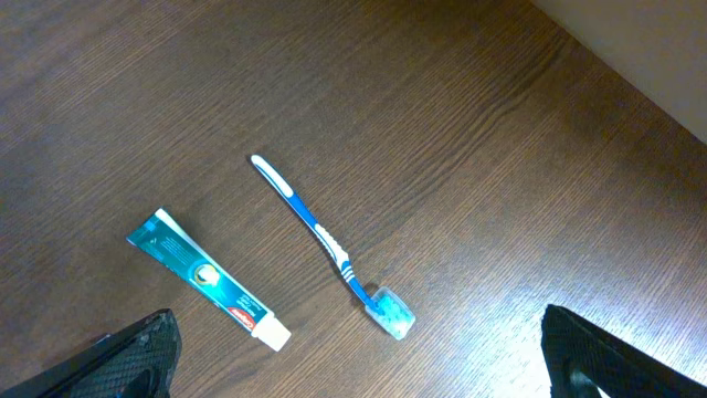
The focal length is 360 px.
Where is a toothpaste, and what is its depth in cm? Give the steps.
Location: (160, 238)
Endpoints: (143, 224), (289, 335)
Apparent size = √((289 − 143)² + (335 − 224)²) = 183 px
True size ≈ 14.5 cm
Distance from the camera = focal length × true size / apparent size = 360 × 14.5 / 183 = 28.5 cm
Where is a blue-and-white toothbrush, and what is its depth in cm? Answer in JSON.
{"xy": [387, 309], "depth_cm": 27.3}
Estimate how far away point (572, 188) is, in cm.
32.1
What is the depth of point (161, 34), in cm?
33.8
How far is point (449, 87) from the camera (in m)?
0.340
